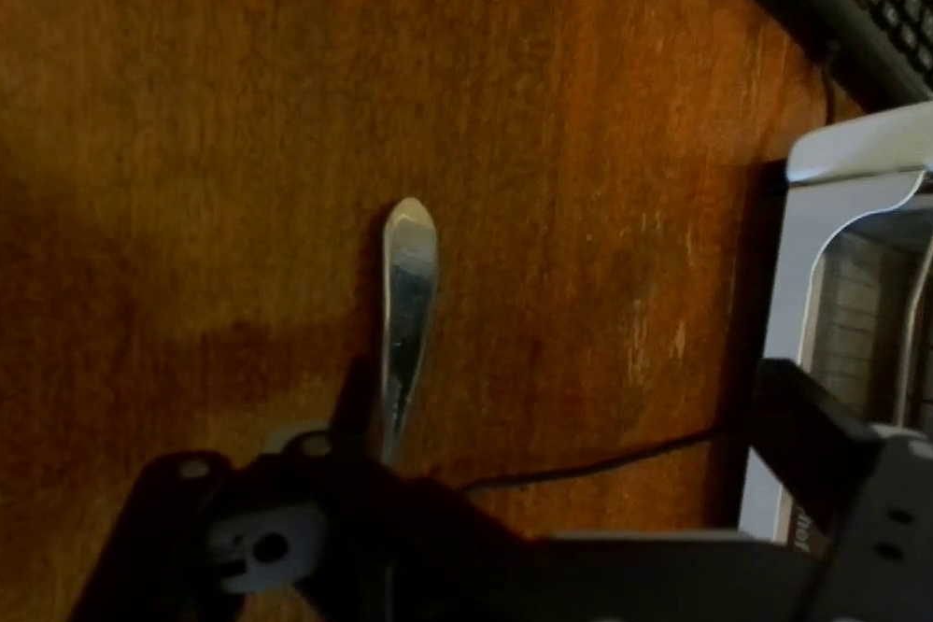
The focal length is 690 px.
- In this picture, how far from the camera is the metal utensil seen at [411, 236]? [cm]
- Depth: 20.8 cm.
